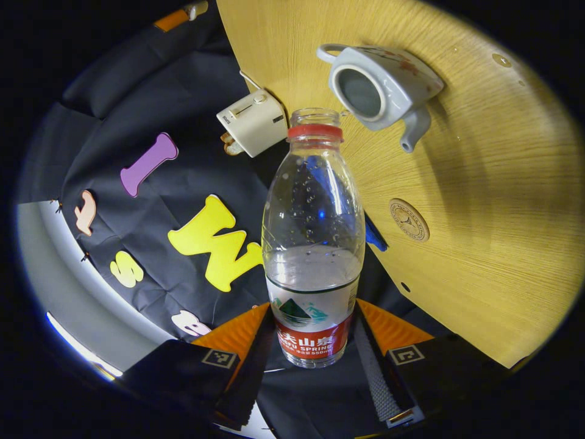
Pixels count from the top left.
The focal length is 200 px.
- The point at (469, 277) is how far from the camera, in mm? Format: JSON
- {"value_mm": 224}
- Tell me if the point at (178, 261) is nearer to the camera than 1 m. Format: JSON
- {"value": true}
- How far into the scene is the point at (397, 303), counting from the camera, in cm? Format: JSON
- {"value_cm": 70.2}
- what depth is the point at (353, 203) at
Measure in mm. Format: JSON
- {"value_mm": 97}
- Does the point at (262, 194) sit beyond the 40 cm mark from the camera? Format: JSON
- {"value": true}
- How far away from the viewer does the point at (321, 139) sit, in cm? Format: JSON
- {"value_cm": 9.5}
